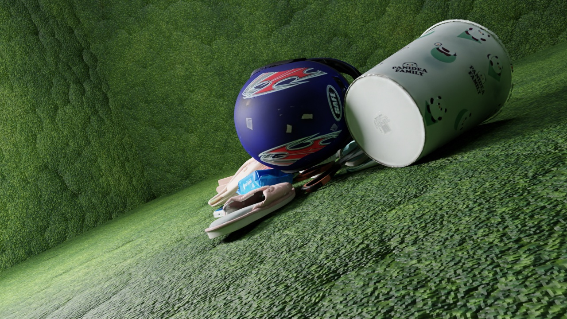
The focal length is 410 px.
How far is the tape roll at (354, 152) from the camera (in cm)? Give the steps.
Endpoints: (337, 162), (359, 146)
Real size: about 6.8 cm
Apparent size = sqrt((359 - 337)^2 + (162 - 146)^2) = 27 px
Distance from the camera = focal length * real size / apparent size = 410 * 6.8 / 27 = 103.3 cm
